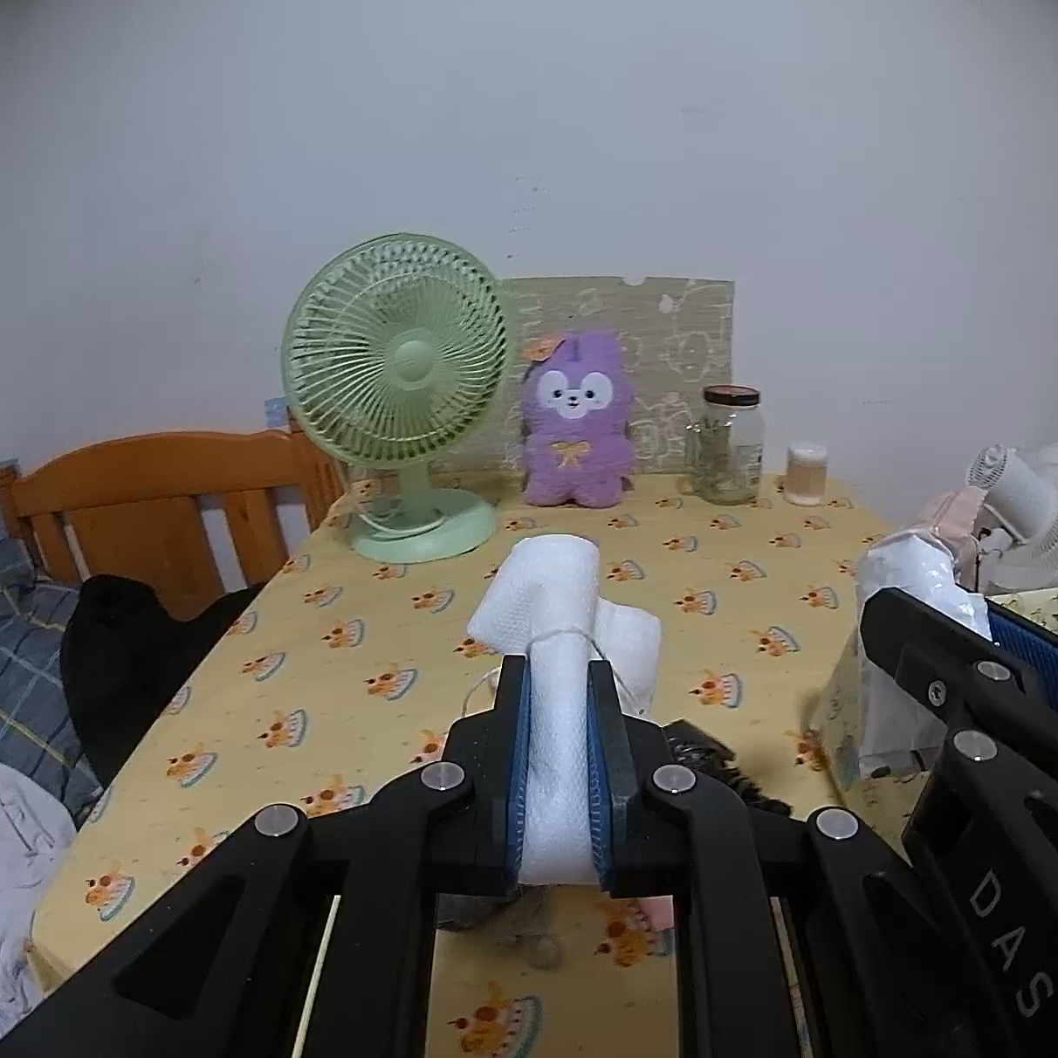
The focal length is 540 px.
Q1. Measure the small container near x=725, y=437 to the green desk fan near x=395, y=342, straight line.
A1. roughly 0.397 m

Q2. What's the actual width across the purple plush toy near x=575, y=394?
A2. roughly 0.125 m

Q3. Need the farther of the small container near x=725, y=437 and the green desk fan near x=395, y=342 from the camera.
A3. the small container

